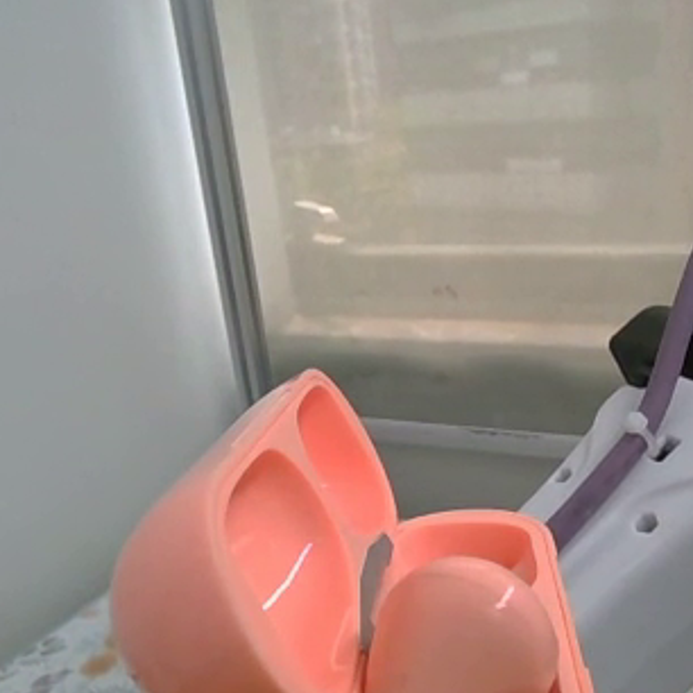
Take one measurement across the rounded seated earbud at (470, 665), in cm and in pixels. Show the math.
Actual span ≈ 1.5 cm
Endpoints: (365, 665), (555, 665)
Span in the image = 555 - 365 = 190 px
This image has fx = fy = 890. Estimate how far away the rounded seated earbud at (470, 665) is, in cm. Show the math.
Distance = focal length · actual span / span in the image = 890 · 1.5 / 190 = 7.0 cm
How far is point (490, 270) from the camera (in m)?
0.911
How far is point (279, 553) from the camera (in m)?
0.073
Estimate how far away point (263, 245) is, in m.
0.993
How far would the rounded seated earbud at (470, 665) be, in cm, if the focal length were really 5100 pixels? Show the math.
Distance = focal length · actual span / span in the image = 5100 · 1.5 / 190 = 40.3 cm
